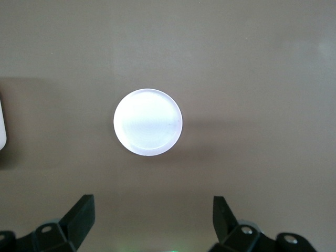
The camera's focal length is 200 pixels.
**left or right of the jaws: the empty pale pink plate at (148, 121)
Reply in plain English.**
The empty pale pink plate at (148, 121)? left.

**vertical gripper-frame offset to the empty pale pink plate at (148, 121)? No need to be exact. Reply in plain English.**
Shift 28 millimetres up to line up.

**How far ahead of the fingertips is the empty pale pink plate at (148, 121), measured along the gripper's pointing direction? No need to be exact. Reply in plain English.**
405 millimetres in the pointing direction.

